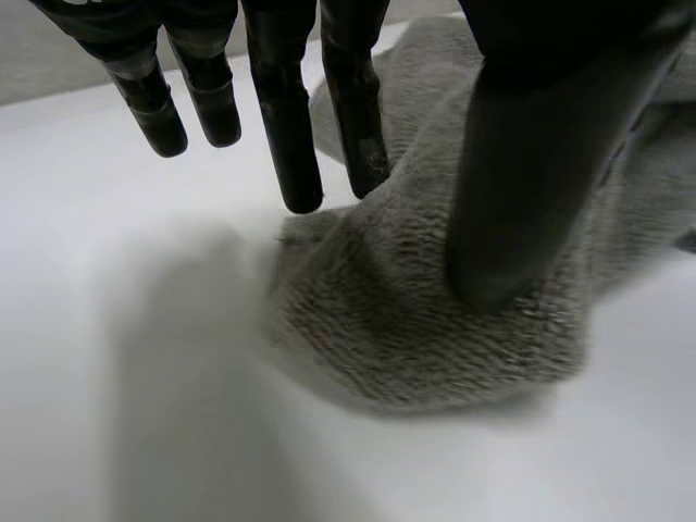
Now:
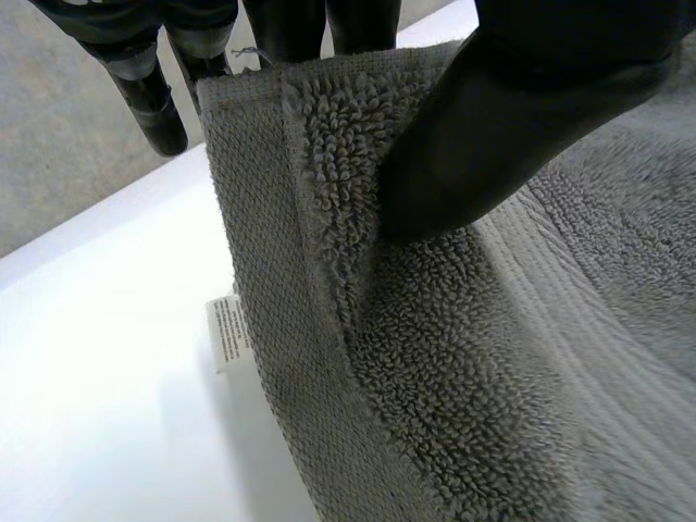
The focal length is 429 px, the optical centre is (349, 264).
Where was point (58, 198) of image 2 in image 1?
out of view
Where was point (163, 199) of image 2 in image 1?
out of view
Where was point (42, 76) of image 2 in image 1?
out of view
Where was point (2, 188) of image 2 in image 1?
out of view
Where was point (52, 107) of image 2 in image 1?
out of view
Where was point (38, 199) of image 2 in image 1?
out of view
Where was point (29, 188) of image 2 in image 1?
out of view
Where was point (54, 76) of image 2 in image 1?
out of view
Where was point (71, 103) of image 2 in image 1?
out of view
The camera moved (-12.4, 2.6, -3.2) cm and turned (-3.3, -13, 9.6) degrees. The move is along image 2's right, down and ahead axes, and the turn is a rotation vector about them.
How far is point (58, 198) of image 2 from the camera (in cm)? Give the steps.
In image 1: out of view, so can't triangulate
Depth ≈ 56.0 cm
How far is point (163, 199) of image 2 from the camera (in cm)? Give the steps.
In image 1: out of view, so can't triangulate
Depth ≈ 49.7 cm
